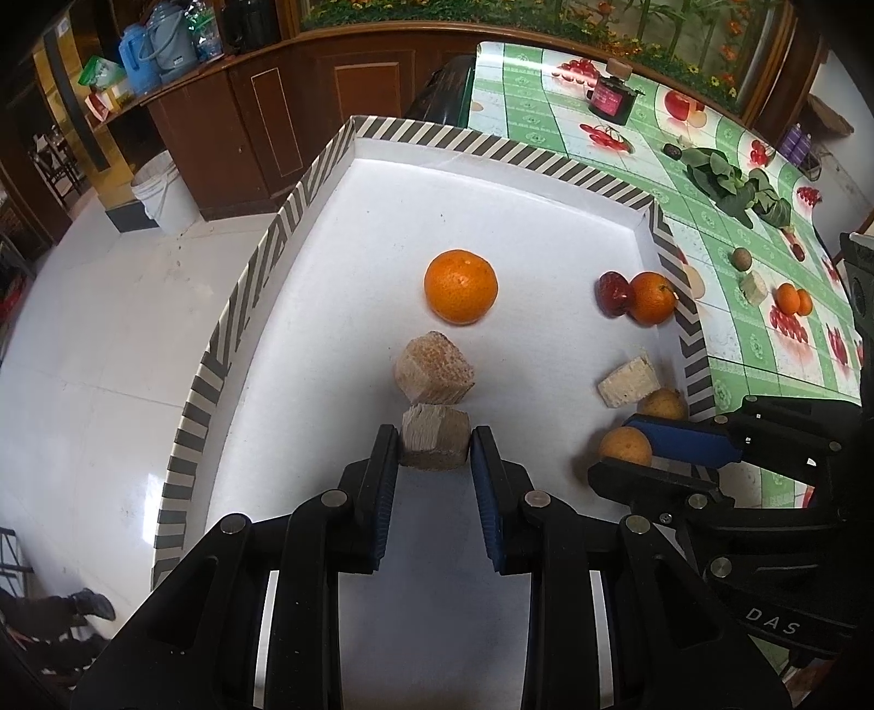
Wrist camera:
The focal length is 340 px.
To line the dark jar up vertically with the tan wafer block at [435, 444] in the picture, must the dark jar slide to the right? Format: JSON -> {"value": "no"}
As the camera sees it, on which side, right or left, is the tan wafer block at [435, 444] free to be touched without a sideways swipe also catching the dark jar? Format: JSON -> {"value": "left"}
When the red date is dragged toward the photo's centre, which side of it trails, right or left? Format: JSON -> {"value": "right"}
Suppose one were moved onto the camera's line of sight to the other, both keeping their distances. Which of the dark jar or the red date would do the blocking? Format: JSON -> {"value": "the red date"}
